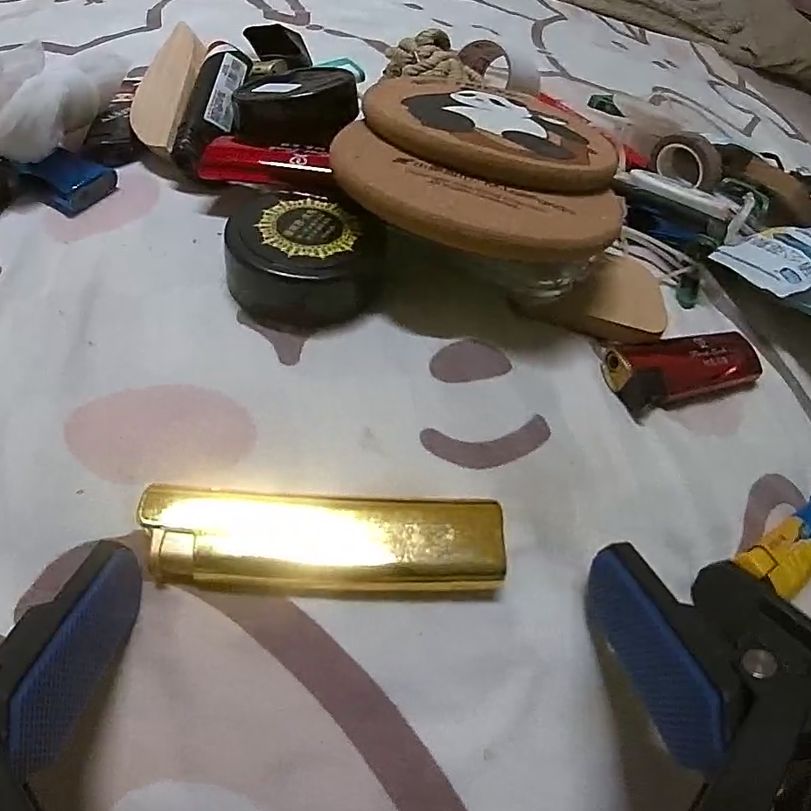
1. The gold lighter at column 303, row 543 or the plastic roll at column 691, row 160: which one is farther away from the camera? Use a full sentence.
Comparing the gold lighter at column 303, row 543 with the plastic roll at column 691, row 160, the object at greater depth is the plastic roll.
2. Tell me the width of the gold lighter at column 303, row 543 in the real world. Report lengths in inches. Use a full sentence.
Width-wise, the gold lighter at column 303, row 543 comes in at 0.8 inches.
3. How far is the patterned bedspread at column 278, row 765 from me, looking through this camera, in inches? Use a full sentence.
The photo places the patterned bedspread at column 278, row 765 at a depth of 3.2 inches.
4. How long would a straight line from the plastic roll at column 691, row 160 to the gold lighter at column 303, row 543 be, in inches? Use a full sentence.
The gold lighter at column 303, row 543 lies at a distance from the plastic roll at column 691, row 160 of about 11.4 inches.
